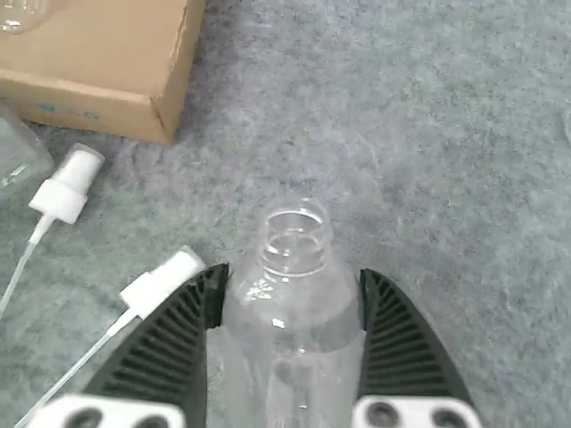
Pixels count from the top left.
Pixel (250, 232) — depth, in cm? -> Looking through the camera, pixel (250, 232) is about 24.4 cm away.
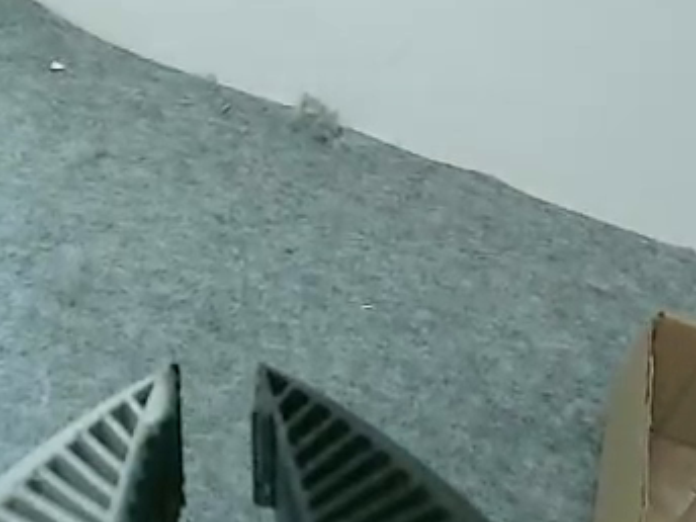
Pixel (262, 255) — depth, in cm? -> Looking through the camera, pixel (262, 255) is about 41.2 cm away.
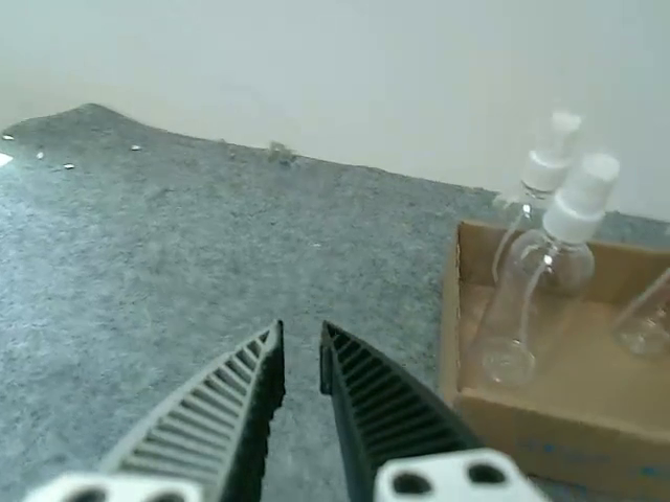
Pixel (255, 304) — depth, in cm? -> Looking through the camera, pixel (255, 304) is about 33.1 cm away.
